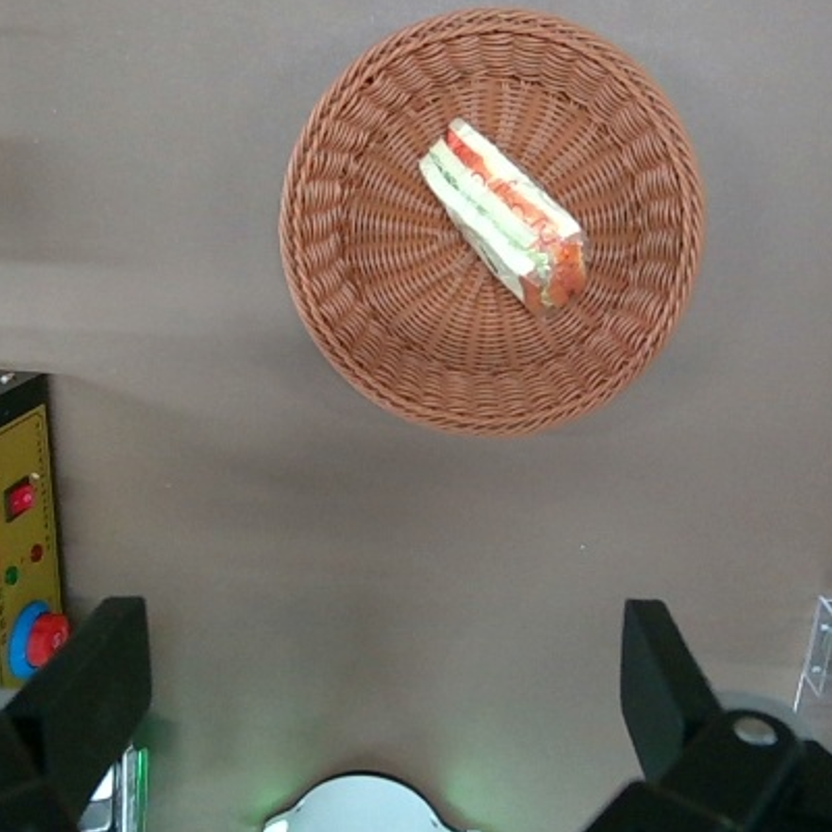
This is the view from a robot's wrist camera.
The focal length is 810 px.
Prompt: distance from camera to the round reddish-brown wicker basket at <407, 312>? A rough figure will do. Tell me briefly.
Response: The round reddish-brown wicker basket at <407, 312> appears at a camera distance of 62cm.

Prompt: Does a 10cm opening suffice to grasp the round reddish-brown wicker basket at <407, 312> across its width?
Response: Nope

